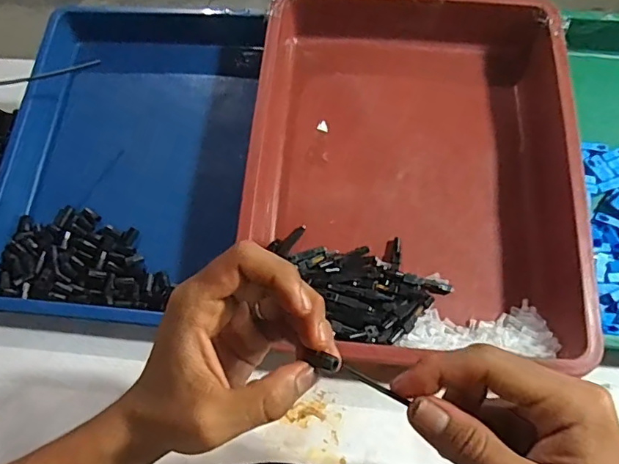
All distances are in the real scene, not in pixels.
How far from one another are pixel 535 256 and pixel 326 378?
20.3 cm

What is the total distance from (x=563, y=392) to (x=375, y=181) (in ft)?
0.93

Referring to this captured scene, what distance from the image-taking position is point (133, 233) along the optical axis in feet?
1.47

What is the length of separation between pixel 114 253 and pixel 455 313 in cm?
29.7

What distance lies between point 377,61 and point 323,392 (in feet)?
1.07

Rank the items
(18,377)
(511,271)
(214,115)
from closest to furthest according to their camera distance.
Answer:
(18,377), (511,271), (214,115)

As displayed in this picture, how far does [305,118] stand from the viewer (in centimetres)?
49.7

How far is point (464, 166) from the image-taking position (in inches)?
19.01

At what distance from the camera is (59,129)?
1.622 feet

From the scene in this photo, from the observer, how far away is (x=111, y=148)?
49.0cm

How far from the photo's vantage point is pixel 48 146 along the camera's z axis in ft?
1.59

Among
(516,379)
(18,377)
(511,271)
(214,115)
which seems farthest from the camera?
(214,115)

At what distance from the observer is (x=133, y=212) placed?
0.46 metres

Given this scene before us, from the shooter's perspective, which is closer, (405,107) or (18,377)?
(18,377)

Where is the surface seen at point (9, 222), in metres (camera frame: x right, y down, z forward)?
(-0.271, -0.009, 0.437)

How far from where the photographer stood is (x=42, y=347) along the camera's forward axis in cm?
40.1

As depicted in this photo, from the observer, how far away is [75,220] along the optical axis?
453 mm

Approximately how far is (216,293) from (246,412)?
5.9 centimetres

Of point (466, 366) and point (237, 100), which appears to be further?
point (237, 100)

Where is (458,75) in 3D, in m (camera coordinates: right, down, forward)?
(0.143, -0.154, 0.519)

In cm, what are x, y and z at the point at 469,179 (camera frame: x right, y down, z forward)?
(14.2, -4.8, 47.7)

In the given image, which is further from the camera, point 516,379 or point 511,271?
point 511,271

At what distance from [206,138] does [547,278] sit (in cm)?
32.5
